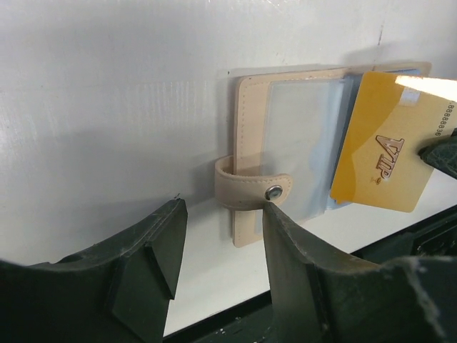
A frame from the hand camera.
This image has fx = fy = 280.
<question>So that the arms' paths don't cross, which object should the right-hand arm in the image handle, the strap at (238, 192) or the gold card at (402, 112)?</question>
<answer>The gold card.</answer>
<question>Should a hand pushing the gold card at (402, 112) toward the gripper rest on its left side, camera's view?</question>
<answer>No.</answer>
